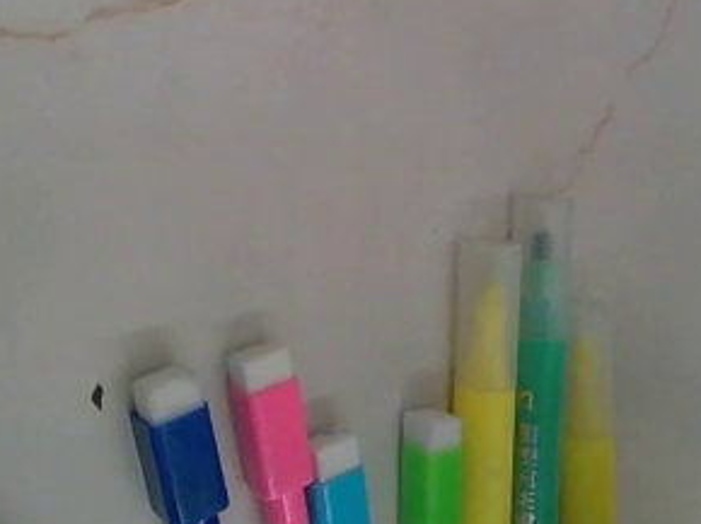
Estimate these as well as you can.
Q: Which direction should the thin crack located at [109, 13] be nudged, right or left, to bring it sideways toward the pale translucent pen cap located at [487, 262] in the picture?
A: right
Q: Rotate this picture by 180°. Which side is the pale translucent pen cap located at [487, 262] on relative to the thin crack, left or right?
A: left
